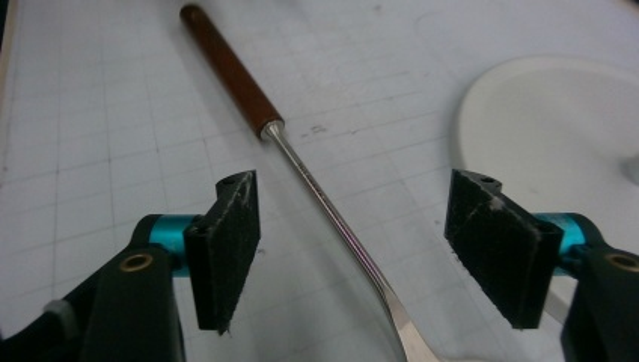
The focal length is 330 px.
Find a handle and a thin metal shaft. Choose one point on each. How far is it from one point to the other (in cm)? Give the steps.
Handle: pixel (253, 104), depth ≈ 18.7 cm
Thin metal shaft: pixel (407, 331), depth ≈ 13.8 cm
Offset across the image ≈ 13.0 cm
Depth offset = 18.7 - 13.8 = 4.9 cm
Total distance = sqrt(offset across the image^2 + depth offset^2) = sqrt(13.0^2 + 4.9^2) = 13.9 cm
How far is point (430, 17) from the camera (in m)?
0.287
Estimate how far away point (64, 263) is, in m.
0.142
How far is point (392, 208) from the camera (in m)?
0.171
